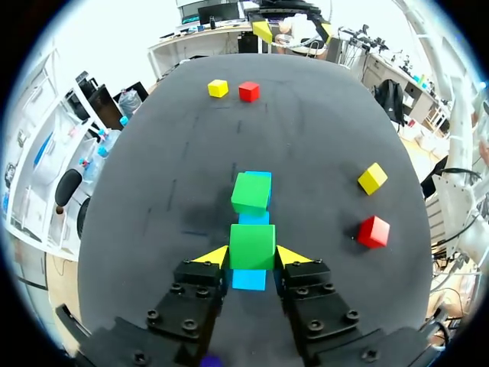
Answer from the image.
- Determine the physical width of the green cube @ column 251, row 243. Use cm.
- 3.2 cm.
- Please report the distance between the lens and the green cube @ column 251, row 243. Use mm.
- 102 mm.
